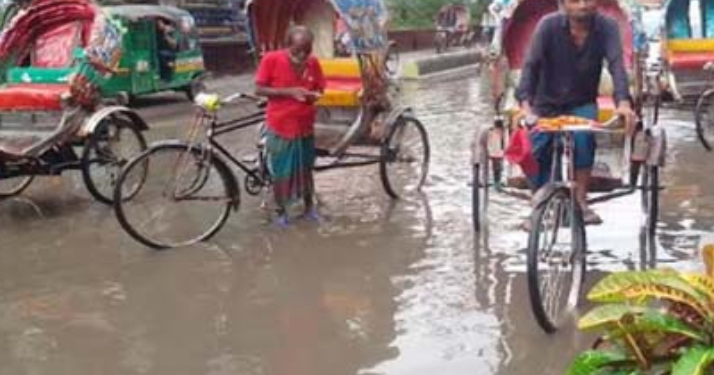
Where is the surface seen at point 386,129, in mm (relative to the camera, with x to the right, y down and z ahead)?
(231, -452, 8235)

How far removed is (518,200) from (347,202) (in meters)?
1.34

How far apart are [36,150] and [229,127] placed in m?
1.63

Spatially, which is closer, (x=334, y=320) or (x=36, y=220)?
(x=334, y=320)

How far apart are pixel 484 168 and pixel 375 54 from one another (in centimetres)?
262

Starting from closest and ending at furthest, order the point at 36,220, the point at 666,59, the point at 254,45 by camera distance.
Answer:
the point at 36,220 < the point at 254,45 < the point at 666,59

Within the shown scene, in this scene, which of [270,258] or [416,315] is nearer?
[416,315]

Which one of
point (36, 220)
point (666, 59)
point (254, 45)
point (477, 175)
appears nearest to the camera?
point (477, 175)

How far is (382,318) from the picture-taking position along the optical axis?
17.0 ft

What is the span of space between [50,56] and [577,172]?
18.5 ft

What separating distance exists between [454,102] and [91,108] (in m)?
8.92

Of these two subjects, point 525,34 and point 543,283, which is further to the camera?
point 525,34

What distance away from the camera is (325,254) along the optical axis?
6.52 metres

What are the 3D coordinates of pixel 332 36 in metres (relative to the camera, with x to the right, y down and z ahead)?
(-0.23, -1.43, 10.09)

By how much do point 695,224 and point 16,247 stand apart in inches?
177

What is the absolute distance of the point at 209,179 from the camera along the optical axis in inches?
270

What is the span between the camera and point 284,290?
576 centimetres

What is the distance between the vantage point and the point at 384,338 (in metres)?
4.87

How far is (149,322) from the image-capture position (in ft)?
17.2

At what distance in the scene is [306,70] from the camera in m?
7.19

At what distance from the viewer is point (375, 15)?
30.2 feet

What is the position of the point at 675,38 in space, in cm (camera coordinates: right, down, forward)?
(429, -201, 1400)

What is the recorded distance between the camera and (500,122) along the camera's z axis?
6.12 meters
